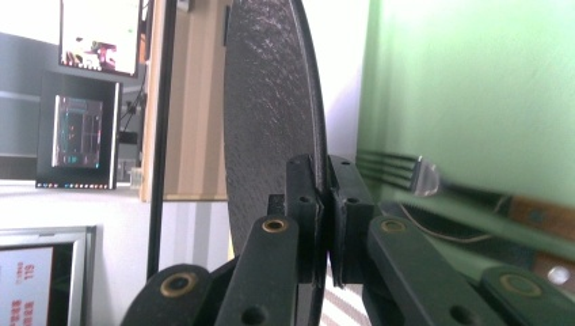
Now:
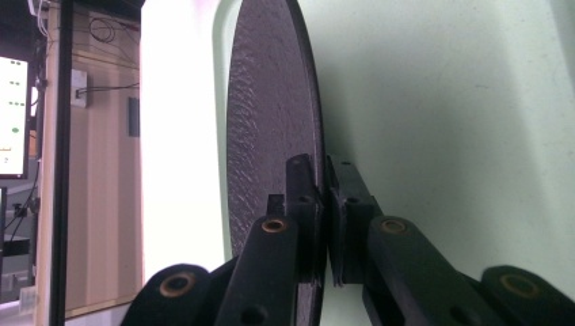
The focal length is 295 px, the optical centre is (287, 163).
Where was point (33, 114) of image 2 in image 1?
[144, 18]
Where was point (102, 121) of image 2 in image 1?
[201, 27]
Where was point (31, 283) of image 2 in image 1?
[139, 165]
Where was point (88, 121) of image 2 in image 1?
[189, 27]
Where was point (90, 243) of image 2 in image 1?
[183, 142]
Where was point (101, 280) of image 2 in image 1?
[190, 176]
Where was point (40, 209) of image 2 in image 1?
[146, 107]
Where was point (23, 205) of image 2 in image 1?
[133, 104]
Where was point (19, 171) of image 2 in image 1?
[132, 71]
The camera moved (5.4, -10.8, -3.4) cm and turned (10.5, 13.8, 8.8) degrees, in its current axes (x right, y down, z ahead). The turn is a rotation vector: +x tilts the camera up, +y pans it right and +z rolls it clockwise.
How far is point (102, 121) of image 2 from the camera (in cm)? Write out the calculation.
Match in image 1: (201, 27)
Lens distortion: small
With the camera's turn undone = (201, 27) rotated by (-10.5, -13.8, -8.8) degrees = (108, 97)
Shift in y = 97 − 121 = -24 px
Pixels from centre = 97 − 163 = -66 px
Depth = (focal length × move down − pixels from centre × move ahead) ÷ shift = (295 × (-10.8) − (-66) × (-3.4)) ÷ (-24) = (-3186 − 224.4) ÷ (-24) = -3410.4 ÷ (-24) = 142.1 cm
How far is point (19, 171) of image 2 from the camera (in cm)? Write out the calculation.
Match in image 1: (132, 71)
Lens distortion: small
With the camera's turn undone = (132, 71) rotated by (-10.5, -13.8, -8.8) degrees = (23, 150)
Shift in y = 150 − 171 = -21 px
Pixels from centre = 150 − 163 = -13 px
Depth = (focal length × move down − pixels from centre × move ahead) ÷ shift = (295 × (-10.8) − (-13) × (-3.4)) ÷ (-21) = (-3186 − 44.2) ÷ (-21) = -3230.2 ÷ (-21) = 153.8 cm
